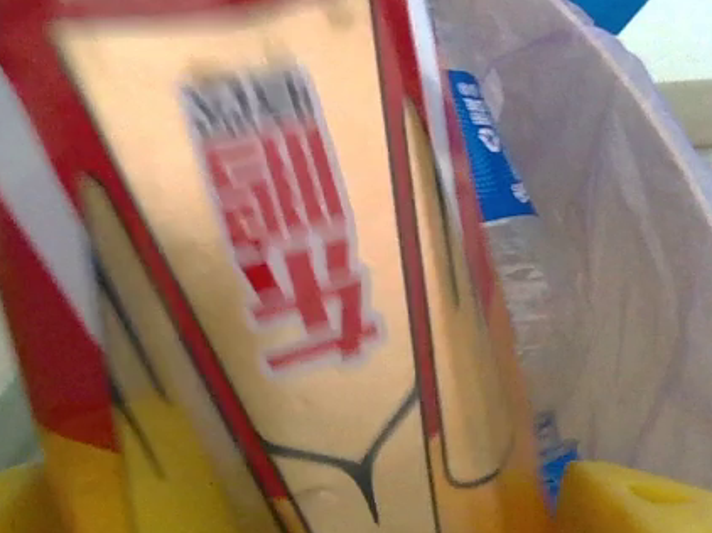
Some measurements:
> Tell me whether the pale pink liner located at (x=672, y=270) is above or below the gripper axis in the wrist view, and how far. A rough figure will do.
2 mm up.
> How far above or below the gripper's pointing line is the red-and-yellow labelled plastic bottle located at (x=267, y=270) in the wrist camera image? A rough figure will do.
41 mm up.
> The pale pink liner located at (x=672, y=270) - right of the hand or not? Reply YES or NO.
YES.
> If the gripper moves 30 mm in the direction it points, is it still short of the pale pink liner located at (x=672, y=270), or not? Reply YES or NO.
YES.
